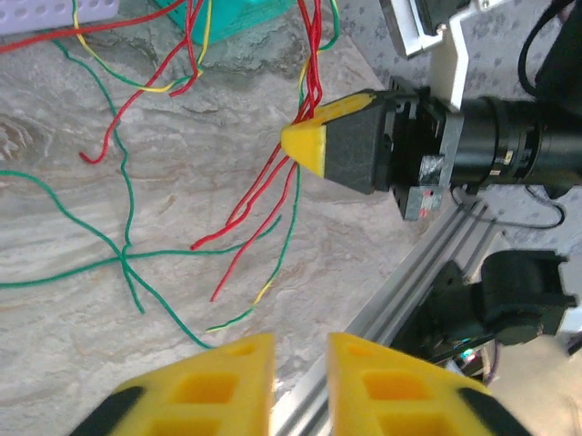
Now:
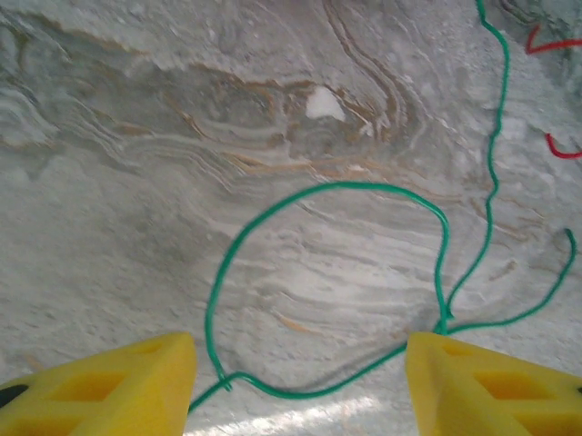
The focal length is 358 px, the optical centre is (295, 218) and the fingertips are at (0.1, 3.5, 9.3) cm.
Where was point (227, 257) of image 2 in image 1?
out of view
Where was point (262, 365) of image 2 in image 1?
out of view
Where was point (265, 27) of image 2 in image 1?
out of view
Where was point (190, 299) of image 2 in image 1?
out of view
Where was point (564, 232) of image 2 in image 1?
[205, 163]
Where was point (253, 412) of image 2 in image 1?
out of view
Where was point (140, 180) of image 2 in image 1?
out of view
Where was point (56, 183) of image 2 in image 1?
out of view
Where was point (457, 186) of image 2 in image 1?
[101, 166]
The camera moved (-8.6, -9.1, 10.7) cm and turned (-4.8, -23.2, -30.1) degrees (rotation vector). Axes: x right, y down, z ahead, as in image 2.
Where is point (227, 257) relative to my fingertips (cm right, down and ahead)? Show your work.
In image 1: out of view, so can't triangulate
Depth by eye ≈ 16.4 cm
Right of the camera = (x − centre x) × depth / focal length = (227 − 295) × 16.4 / 358 = -3.1 cm
Down from the camera = (y − centre y) × depth / focal length = (257 − 218) × 16.4 / 358 = 1.8 cm
Offset = (right, down, depth) − fingertips = (-3.1, 1.8, 16.4) − (0.1, 3.5, 9.3) = (-3.2, -1.7, 7.1) cm
Between the fingers? no
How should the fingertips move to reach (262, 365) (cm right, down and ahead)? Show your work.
In image 1: out of view, so can't triangulate
Depth by eye ≈ 16.5 cm
Right of the camera = (x − centre x) × depth / focal length = (262 − 295) × 16.5 / 358 = -1.5 cm
Down from the camera = (y − centre y) × depth / focal length = (365 − 218) × 16.5 / 358 = 6.8 cm
Offset = (right, down, depth) − fingertips = (-1.5, 6.8, 16.5) − (0.1, 3.5, 9.3) = (-1.6, 3.3, 7.2) cm
Between the fingers? no
